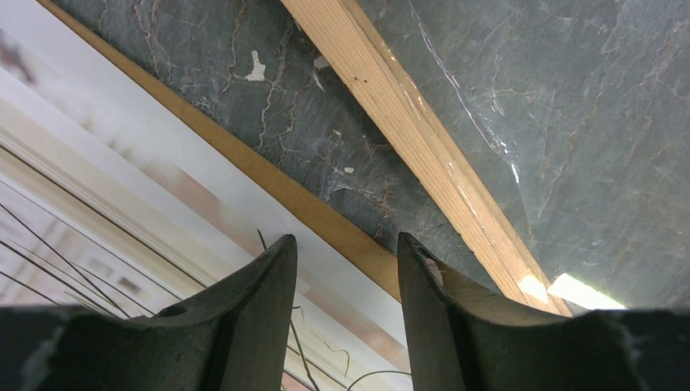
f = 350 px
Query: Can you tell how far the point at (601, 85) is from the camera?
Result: 0.134 m
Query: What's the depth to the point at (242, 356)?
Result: 0.071 m
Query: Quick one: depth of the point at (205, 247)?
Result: 0.152 m
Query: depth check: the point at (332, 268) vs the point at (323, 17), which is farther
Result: the point at (332, 268)
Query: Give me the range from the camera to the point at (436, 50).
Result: 0.129 m
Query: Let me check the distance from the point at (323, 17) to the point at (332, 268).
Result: 0.100 m
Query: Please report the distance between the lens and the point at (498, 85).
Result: 0.134 m
